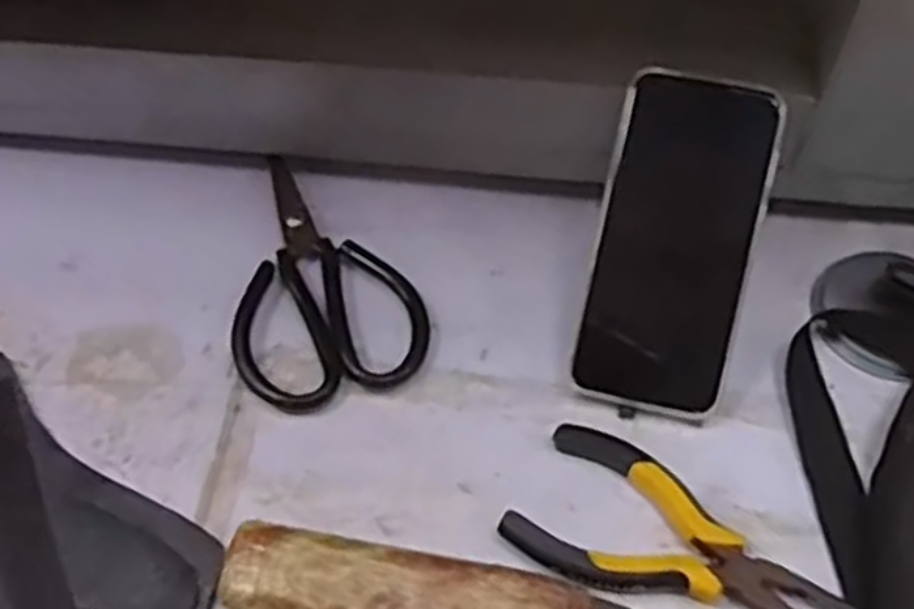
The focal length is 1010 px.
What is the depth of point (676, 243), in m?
0.49
